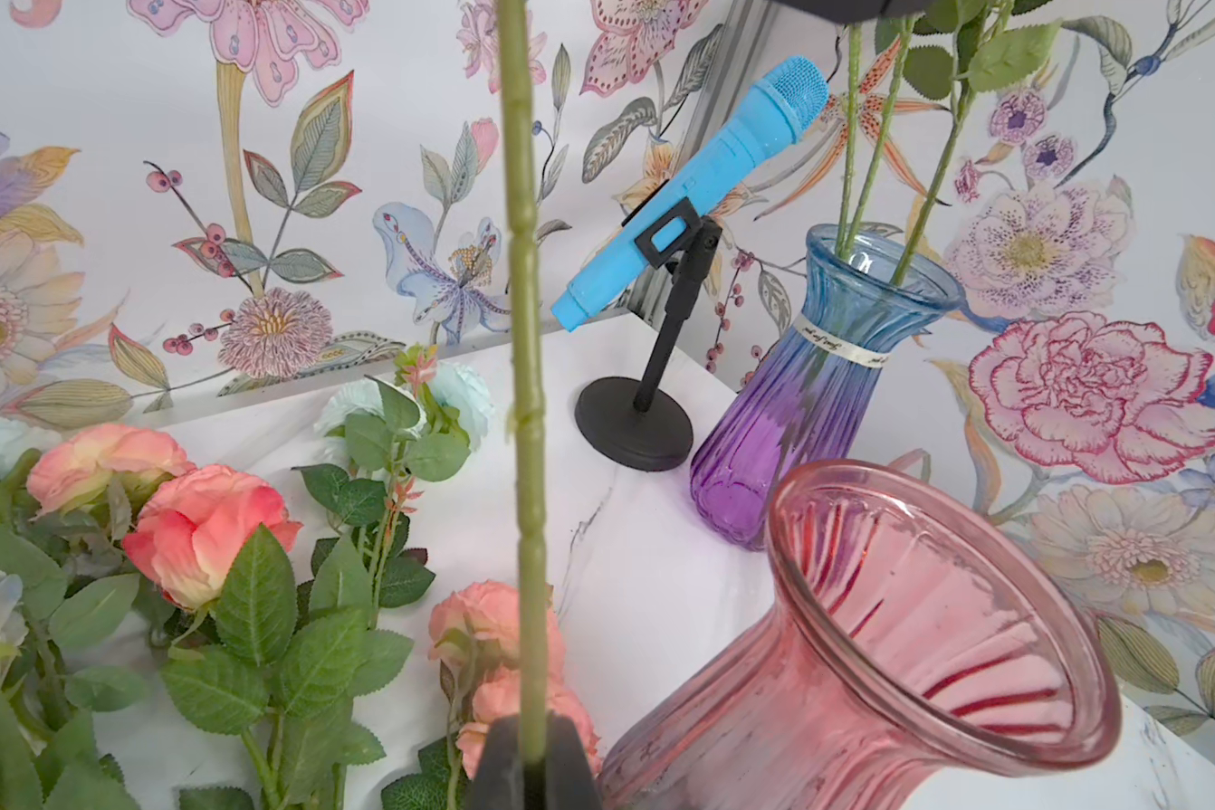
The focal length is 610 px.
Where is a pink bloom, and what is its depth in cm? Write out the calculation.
Pixel: (1085, 385)
Edges: (1086, 473), (1114, 322)
Span in pixels = sqrt((1114 - 1086)^2 + (473 - 322)^2) = 154 px
Physical span: about 11.8 cm
Distance = focal length * physical span / span in pixels = 610 * 11.8 / 154 = 46.7 cm
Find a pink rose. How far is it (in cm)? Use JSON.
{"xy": [204, 513], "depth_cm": 29.4}
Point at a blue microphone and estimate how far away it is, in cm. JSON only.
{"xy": [783, 102], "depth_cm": 39.7}
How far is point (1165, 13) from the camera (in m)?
0.42
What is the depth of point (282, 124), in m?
0.41
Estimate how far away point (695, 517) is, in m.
0.50
